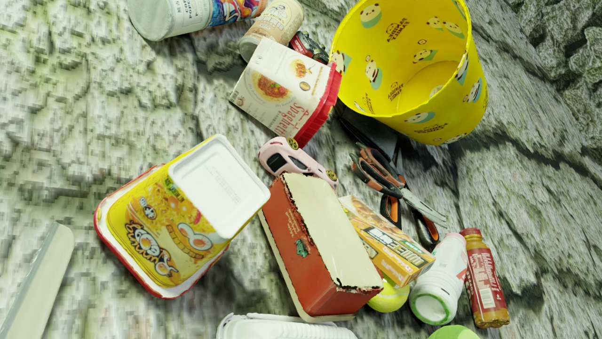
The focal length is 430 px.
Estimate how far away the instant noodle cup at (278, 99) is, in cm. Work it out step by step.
Edge pixels: (243, 70), (328, 116)
Real span: about 13.5 cm
Apparent span = sqrt((328 - 243)^2 + (116 - 70)^2) = 97 px
Depth = focal length * real span / apparent span = 430 * 13.5 / 97 = 59.8 cm
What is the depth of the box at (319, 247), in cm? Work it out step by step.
Edge pixels: (276, 177), (354, 316)
Real span: about 18.4 cm
Apparent span = sqrt((354 - 276)^2 + (316 - 177)^2) = 159 px
Depth = focal length * real span / apparent span = 430 * 18.4 / 159 = 49.8 cm
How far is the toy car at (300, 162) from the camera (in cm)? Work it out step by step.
Edge pixels: (258, 156), (336, 175)
Real span: about 10.7 cm
Apparent span = sqrt((336 - 258)^2 + (175 - 156)^2) = 80 px
Depth = focal length * real span / apparent span = 430 * 10.7 / 80 = 57.5 cm
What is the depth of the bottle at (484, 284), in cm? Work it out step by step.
Edge pixels: (467, 227), (494, 327)
Real span: about 18.6 cm
Apparent span = sqrt((494 - 467)^2 + (327 - 227)^2) = 104 px
Depth = focal length * real span / apparent span = 430 * 18.6 / 104 = 76.9 cm
